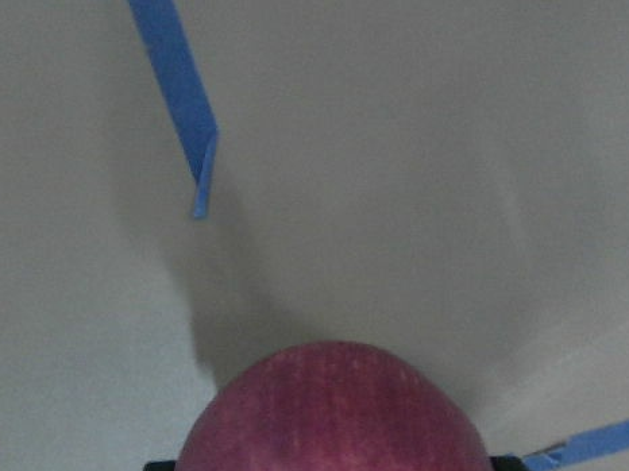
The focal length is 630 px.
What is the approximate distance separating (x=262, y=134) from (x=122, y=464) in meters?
0.104

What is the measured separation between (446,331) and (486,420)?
0.100 ft

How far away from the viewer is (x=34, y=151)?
0.498ft

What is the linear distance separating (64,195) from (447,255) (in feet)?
0.323

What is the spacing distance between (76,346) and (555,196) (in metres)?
0.131

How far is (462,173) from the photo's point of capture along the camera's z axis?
15.7 cm

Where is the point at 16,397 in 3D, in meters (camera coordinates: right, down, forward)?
(-0.083, 0.045, 0.170)

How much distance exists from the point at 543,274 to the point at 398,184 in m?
0.045

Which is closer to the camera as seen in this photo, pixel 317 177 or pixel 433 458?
pixel 433 458

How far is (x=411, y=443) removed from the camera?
0.435 feet

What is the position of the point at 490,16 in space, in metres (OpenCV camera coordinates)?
(0.040, -0.050, 0.148)

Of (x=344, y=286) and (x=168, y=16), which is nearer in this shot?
(x=168, y=16)

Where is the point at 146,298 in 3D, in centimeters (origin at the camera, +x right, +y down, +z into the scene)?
(-4.4, 1.7, 16.4)

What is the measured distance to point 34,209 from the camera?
156 millimetres

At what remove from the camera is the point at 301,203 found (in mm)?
158

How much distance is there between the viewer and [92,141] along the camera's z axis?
152 millimetres

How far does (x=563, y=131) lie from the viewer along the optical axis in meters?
0.156

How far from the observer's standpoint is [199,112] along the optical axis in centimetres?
15.1

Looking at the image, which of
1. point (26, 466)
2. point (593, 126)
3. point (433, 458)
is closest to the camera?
point (433, 458)

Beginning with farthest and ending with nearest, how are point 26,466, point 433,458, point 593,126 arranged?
point 26,466
point 593,126
point 433,458

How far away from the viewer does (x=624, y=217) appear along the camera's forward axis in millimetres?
162

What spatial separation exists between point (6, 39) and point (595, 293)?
15.9 cm

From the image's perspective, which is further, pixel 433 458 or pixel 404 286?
pixel 404 286
